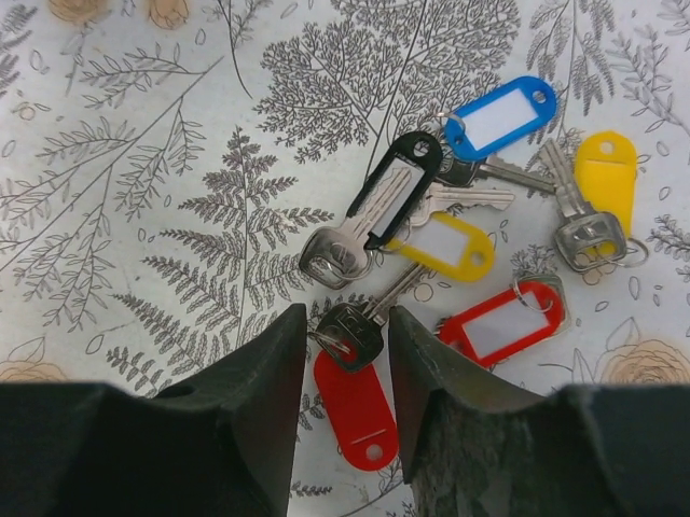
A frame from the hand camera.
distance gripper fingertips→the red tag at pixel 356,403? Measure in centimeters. 3.4
